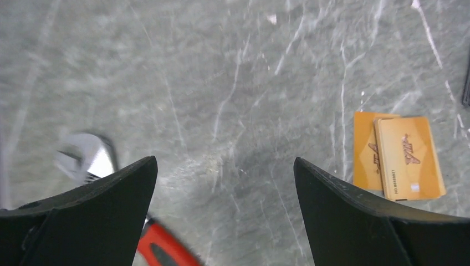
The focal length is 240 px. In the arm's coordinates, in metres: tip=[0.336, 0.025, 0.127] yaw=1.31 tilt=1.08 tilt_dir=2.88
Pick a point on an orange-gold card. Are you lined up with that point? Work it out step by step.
Orange-gold card: at (410, 169)
Spot straight below the gripper: (229, 170)
Gap right in the image ≈ 0.193 m
Gap up in the image ≈ 0.002 m
Image right, in the arm's axes = (cos(yaw), sin(yaw)) = (cos(1.31), sin(1.31)) = (0.258, 0.966)
Image up, in the arm's axes = (-sin(yaw), cos(yaw)) = (-0.966, 0.258)
Move = gap right · image right + gap up · image up = 0.193 · (0.258, 0.966) + 0.002 · (-0.966, 0.258) = (0.048, 0.187) m
New position = tip + move = (0.336, 0.025) + (0.048, 0.187) = (0.384, 0.212) m
Length of the move = √(0.048² + 0.187²) = 0.193 m
Lined up (within 0.02 m)? 0.193 ≥ 0.02, so no
